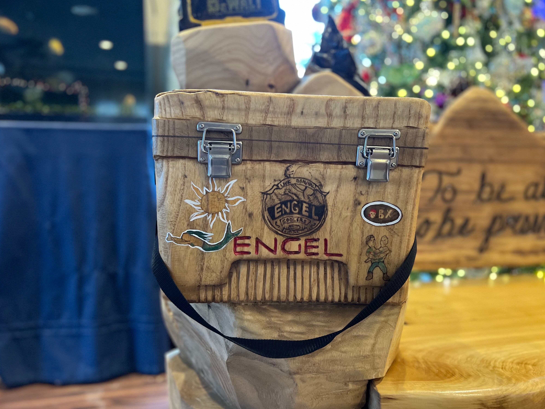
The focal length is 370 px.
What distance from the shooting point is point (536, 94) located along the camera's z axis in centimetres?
166

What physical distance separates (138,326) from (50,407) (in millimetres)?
321

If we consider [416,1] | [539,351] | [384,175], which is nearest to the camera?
[384,175]

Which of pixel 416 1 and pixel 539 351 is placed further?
pixel 416 1

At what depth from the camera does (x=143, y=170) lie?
127 cm

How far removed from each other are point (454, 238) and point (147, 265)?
955 mm

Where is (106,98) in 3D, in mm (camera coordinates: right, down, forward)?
(-929, -595, 2077)

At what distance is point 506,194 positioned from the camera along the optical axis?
103 cm

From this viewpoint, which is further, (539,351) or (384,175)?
(539,351)

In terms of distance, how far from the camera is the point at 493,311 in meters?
0.87

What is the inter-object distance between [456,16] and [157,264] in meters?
1.61

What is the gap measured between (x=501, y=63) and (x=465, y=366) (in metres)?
1.43

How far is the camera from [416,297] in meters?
0.97

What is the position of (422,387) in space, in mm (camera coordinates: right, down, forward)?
(215, 263, 531)

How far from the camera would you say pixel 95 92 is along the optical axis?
2.06 metres

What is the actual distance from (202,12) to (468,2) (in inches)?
51.9

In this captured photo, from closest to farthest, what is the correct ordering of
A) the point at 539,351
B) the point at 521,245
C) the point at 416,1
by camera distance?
the point at 539,351, the point at 521,245, the point at 416,1

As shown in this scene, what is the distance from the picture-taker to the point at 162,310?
2.99ft

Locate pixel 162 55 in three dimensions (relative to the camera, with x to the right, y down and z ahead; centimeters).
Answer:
(-56, -75, 188)

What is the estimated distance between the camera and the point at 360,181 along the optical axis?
1.64 feet

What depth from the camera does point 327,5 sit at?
61.8 inches

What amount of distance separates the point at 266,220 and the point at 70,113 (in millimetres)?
1934

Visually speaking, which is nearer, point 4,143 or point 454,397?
point 454,397
